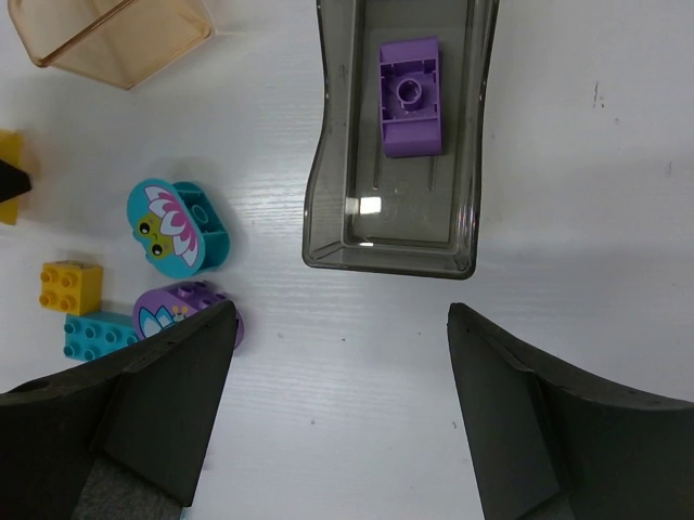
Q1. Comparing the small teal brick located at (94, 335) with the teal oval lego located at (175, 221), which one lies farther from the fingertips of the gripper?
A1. The small teal brick.

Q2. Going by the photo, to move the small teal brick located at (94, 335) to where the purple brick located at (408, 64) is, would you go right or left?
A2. Right.

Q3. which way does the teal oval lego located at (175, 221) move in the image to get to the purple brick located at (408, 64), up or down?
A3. Up.

